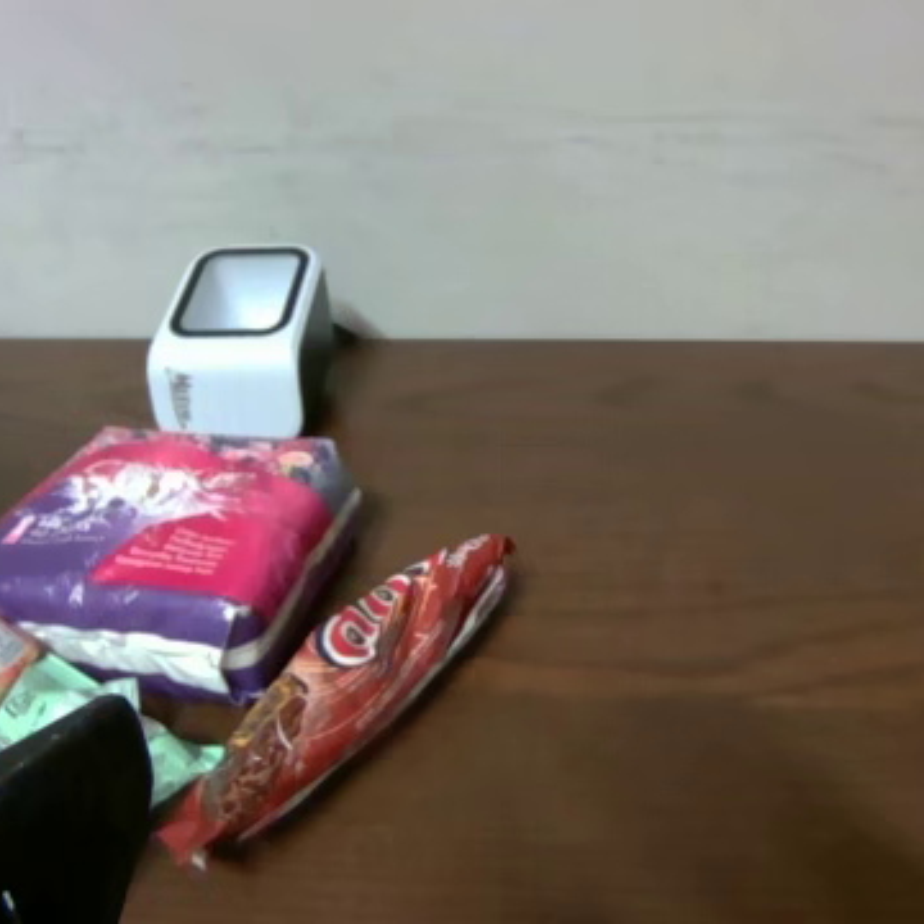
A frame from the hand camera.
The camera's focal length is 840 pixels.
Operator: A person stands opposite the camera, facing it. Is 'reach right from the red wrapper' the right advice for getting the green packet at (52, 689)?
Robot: Yes
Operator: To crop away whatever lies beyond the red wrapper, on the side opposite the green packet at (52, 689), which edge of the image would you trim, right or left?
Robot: Right
